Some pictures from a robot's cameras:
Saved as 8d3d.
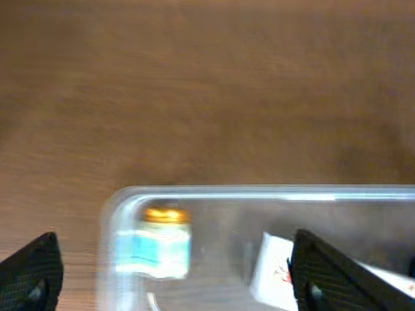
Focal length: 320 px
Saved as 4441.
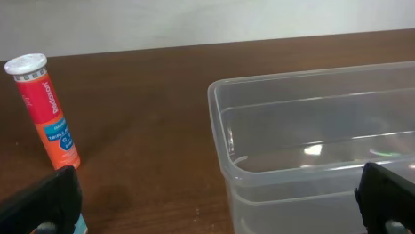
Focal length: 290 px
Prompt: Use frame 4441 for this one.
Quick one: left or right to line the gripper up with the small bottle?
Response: Left.

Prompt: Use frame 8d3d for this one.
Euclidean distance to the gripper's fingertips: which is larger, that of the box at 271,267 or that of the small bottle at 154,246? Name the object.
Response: The box.

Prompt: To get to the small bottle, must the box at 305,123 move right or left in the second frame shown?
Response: Left.

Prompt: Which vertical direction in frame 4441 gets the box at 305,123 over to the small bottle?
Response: Up.

